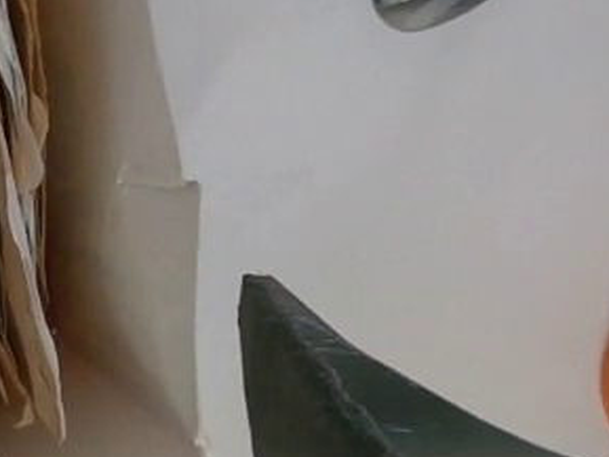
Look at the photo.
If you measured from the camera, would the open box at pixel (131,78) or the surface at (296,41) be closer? open box at pixel (131,78)
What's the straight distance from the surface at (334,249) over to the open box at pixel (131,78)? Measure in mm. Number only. 198
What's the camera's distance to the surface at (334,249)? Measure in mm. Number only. 387
